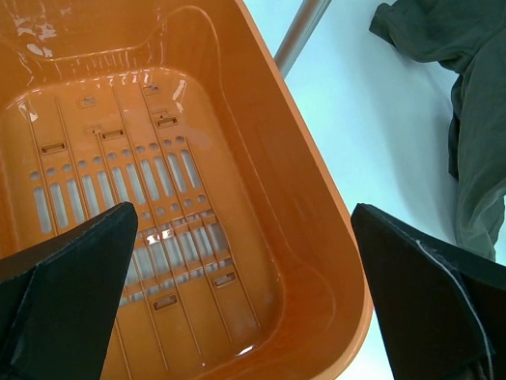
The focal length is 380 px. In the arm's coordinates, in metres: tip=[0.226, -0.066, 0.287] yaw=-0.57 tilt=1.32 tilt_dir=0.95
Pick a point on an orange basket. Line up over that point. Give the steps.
Orange basket: at (105, 84)
Spot straight below the gripper: (189, 293)
Gap right in the picture: about -0.120 m
Gap up in the picture: about 0.233 m
Picture right, in the arm's axes = (cos(yaw), sin(yaw)) = (cos(-0.57), sin(-0.57)) = (0.842, -0.540)
Picture up, in the arm's axes = (-sin(yaw), cos(yaw)) = (0.540, 0.842)
Move = gap right * picture right + gap up * picture up = -0.120 * (0.842, -0.540) + 0.233 * (0.540, 0.842) = (0.025, 0.261) m
Goal = tip + move = (0.226, -0.066) + (0.025, 0.261) = (0.251, 0.195) m
Length of the move = sqrt(0.025^2 + 0.261^2) = 0.262 m
Already lined up (within 0.02 m)? 0.262 >= 0.02, so no
